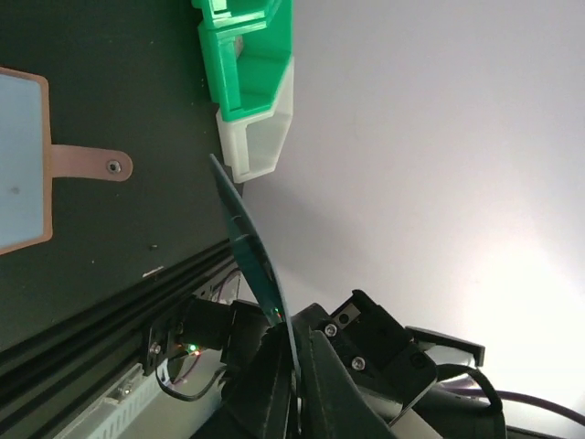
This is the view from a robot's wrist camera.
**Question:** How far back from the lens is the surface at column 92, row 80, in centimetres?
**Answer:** The depth is 25.8 centimetres.

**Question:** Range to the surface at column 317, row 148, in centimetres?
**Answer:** Its depth is about 74.7 centimetres.

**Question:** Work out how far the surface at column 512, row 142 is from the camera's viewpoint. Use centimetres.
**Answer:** Roughly 69.6 centimetres.

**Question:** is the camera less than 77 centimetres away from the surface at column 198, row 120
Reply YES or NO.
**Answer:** YES

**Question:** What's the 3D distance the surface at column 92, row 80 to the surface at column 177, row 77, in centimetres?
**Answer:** Straight line: 13.0 centimetres.

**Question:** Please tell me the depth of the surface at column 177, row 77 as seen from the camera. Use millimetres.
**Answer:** Estimated at 376 millimetres.

